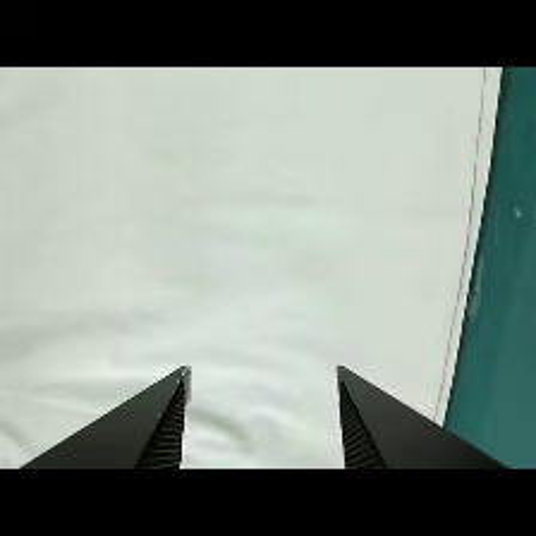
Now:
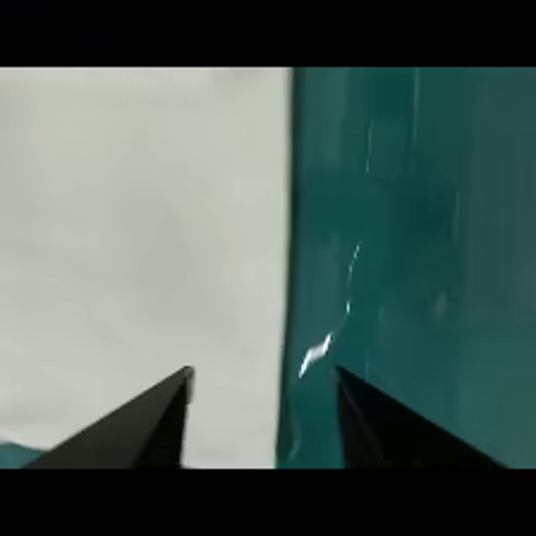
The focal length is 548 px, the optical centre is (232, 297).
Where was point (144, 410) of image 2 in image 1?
on the gripper
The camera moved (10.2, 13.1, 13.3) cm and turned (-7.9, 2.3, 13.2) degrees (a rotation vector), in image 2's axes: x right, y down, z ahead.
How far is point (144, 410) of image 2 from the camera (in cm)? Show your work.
In image 1: it moves with the camera, so can't triangulate
Depth: about 13.4 cm
